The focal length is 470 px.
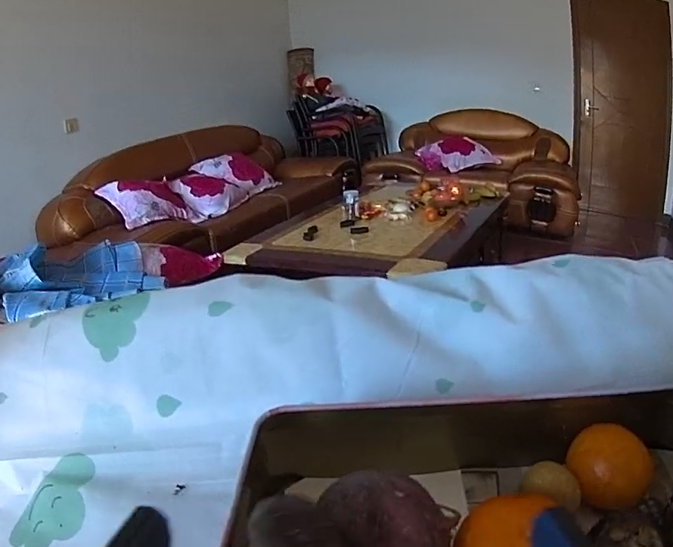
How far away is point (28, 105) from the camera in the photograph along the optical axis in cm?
212.4

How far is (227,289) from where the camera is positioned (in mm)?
259

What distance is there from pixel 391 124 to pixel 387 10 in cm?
114.8

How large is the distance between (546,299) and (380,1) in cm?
447.0

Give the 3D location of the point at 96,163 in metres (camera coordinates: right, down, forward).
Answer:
(-1.414, -0.727, 2.473)

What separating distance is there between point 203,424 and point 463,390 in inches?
5.29

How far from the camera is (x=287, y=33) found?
167.18 inches

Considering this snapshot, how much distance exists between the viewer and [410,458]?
7.48 inches

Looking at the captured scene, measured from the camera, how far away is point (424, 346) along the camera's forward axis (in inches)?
9.20

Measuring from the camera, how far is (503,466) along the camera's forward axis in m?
0.192

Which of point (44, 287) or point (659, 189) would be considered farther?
point (659, 189)

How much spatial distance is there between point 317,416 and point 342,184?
331.8 centimetres

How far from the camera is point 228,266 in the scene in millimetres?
1577

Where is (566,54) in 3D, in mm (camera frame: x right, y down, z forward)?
(1930, -2043, 3384)

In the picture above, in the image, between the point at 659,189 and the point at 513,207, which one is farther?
the point at 659,189

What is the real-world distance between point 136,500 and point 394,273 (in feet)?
3.768

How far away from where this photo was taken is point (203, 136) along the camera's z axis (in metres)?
3.117

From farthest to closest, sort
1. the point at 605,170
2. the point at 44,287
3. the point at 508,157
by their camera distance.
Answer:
the point at 605,170 > the point at 508,157 > the point at 44,287

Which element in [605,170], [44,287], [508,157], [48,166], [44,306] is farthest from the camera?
[605,170]

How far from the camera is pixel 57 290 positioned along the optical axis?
3.706 ft

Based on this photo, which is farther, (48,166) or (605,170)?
(605,170)

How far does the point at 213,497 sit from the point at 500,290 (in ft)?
0.622

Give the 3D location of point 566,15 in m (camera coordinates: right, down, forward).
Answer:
(1.917, -2.396, 3.249)
